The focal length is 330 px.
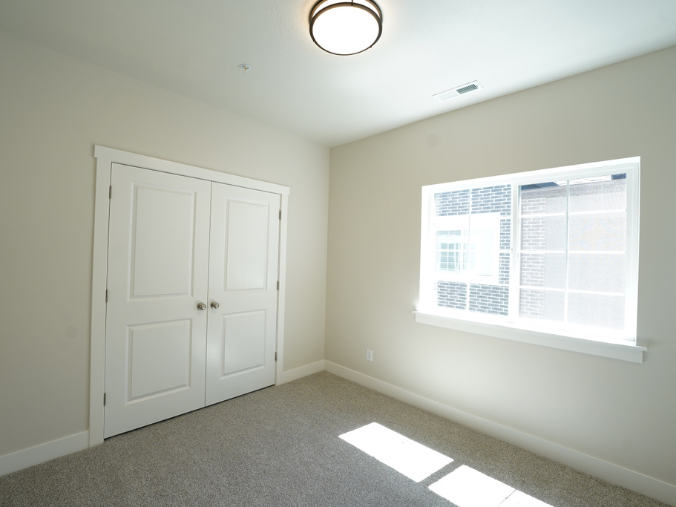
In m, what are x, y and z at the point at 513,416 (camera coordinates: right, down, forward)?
(1.37, 1.28, 2.64)

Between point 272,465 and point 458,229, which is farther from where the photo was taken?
point 458,229

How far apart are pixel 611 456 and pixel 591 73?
2.58 m

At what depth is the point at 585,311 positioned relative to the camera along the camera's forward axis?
2.46 meters

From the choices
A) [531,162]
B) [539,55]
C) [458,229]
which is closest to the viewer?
[539,55]

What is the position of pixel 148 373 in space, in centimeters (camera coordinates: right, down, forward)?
(-154, 97, 267)

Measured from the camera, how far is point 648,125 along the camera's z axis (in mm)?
2148

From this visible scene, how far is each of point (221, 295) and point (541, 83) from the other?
3.17m

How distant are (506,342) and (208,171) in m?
2.92

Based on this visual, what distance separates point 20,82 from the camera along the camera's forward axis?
2093mm

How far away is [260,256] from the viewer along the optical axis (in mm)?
3448

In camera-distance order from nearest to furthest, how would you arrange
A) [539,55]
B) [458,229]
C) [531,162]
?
[539,55], [531,162], [458,229]

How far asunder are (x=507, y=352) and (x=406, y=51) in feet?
7.69

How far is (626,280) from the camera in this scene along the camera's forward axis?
2290 mm

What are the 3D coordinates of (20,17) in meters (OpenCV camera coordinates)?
(-1.86, -1.38, 1.91)

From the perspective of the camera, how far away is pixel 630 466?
84.9 inches

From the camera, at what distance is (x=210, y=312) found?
120 inches

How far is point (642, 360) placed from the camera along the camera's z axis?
214cm

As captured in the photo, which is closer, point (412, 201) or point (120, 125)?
point (120, 125)

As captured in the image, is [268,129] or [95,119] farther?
[268,129]

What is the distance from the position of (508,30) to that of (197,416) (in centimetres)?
360

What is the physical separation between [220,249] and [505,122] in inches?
106

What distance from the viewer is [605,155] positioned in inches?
90.5
